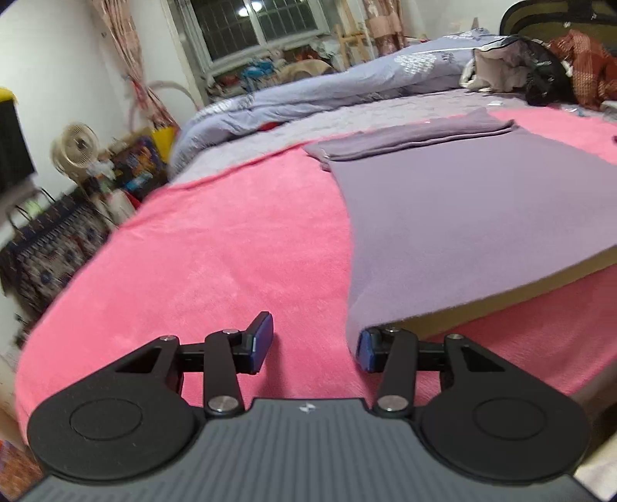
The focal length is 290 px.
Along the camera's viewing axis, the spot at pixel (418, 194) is 26 centimetres out.
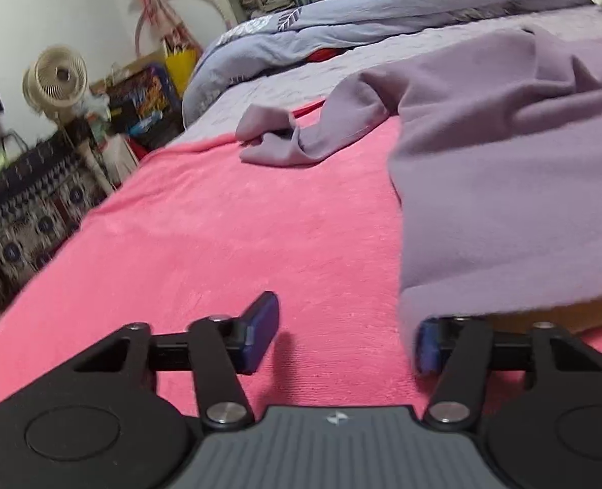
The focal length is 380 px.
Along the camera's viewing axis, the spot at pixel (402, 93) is 37 centimetres out.
